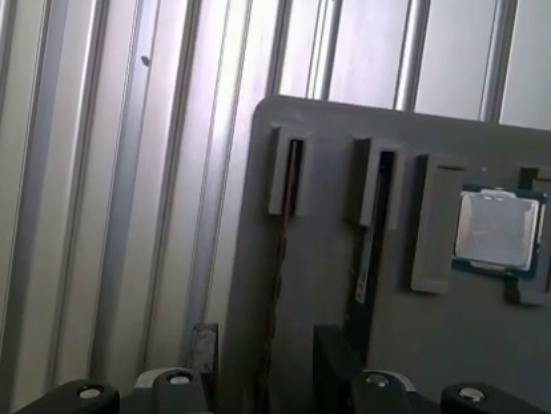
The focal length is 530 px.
The depth of the spot at (20, 388) is 0.227 m.
In this image, the spot at (353, 246) is behind the spot at (354, 357) by roughly 0.096 m.
Relative to the camera, the spot at (423, 262) sits at a depth of 0.227 m.
The distance from the camera to the spot at (450, 4) comes out to 0.235 m.
